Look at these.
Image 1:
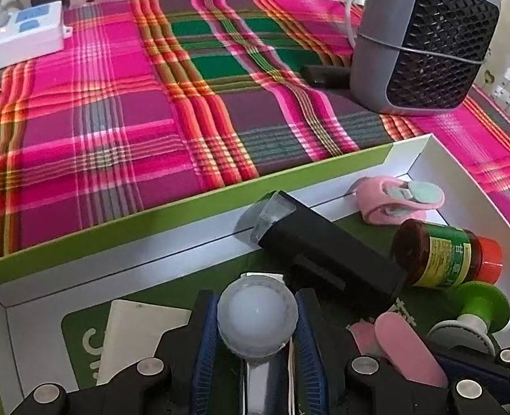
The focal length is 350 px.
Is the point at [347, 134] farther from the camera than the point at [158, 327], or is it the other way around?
the point at [347, 134]
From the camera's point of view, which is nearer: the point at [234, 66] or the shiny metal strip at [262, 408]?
the shiny metal strip at [262, 408]
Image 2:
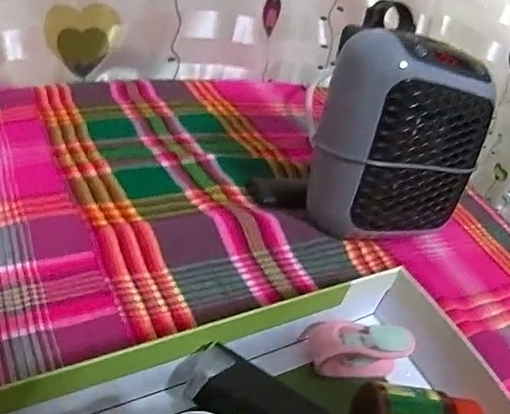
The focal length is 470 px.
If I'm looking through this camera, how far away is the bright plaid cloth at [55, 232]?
9.2 in
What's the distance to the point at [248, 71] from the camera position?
19.6 in
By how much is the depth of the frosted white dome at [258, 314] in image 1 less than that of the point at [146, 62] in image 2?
12.9 in
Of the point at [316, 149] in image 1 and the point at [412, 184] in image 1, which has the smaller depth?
the point at [412, 184] in image 1
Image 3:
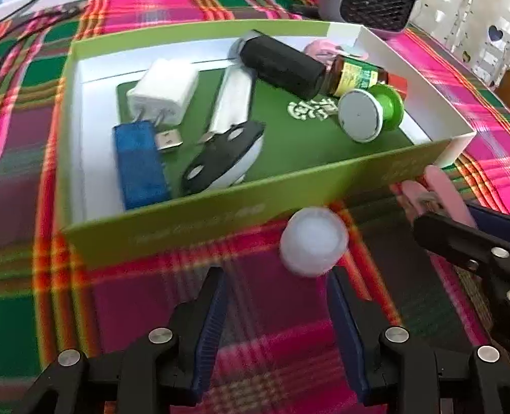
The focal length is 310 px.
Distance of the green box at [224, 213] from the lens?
4.8 in
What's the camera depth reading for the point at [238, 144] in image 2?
14.5 in
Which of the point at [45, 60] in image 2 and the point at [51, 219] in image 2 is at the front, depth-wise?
the point at [51, 219] in image 2
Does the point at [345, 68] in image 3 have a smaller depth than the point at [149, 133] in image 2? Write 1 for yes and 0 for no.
1
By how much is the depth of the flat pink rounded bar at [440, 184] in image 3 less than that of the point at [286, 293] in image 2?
4.4 in
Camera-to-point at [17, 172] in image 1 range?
6.3 in
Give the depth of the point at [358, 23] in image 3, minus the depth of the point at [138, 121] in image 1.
3.2 in
